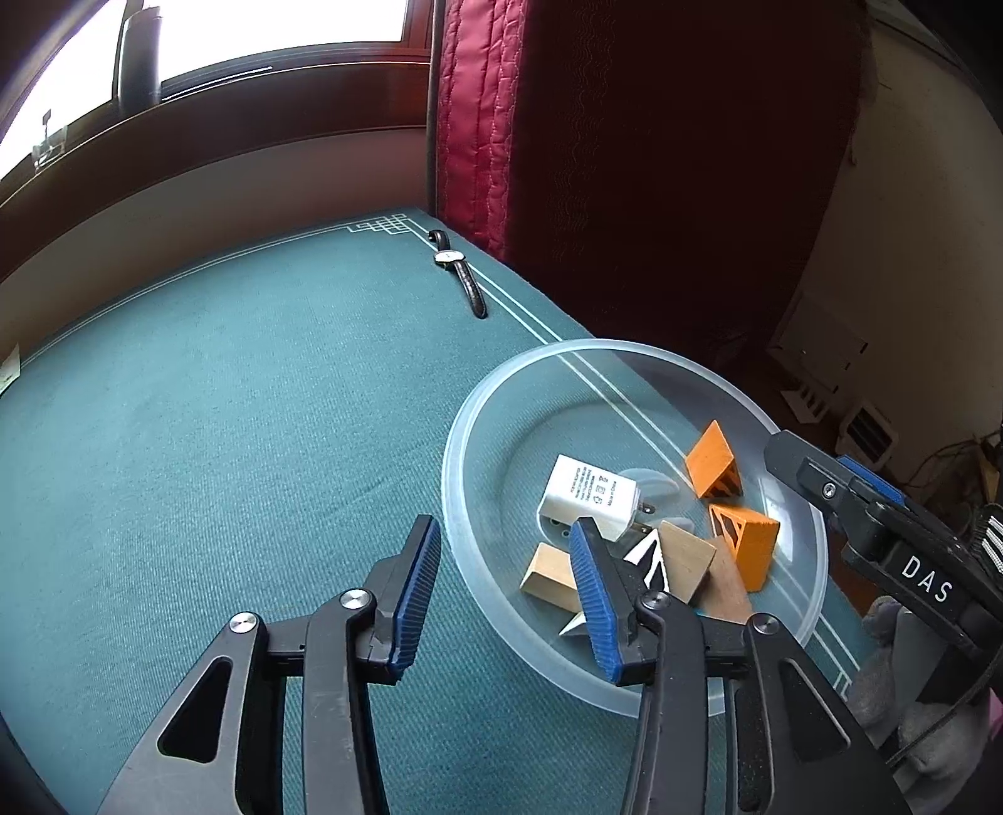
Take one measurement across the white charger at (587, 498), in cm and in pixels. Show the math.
True span ~ 4.6 cm
Edges: (546, 483), (635, 515)
Apparent span = sqrt((635 - 546)**2 + (515 - 483)**2) = 95 px
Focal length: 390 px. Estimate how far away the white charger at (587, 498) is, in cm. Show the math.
Depth = focal length * true span / apparent span = 390 * 4.6 / 95 = 18.9 cm
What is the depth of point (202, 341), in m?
0.248
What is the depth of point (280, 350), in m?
0.253
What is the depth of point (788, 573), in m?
0.177
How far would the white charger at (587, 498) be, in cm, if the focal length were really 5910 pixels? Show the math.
Depth = focal length * true span / apparent span = 5910 * 4.6 / 95 = 286.2 cm
